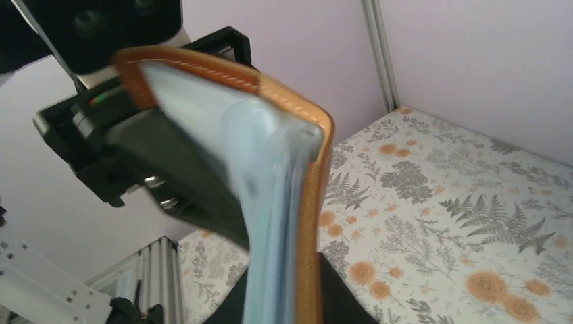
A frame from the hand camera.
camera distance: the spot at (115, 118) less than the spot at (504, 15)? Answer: Yes.
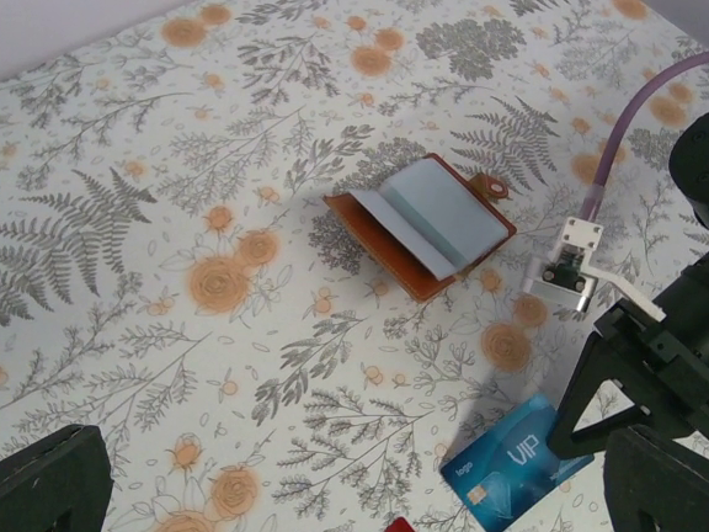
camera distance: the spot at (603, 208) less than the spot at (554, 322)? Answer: No.
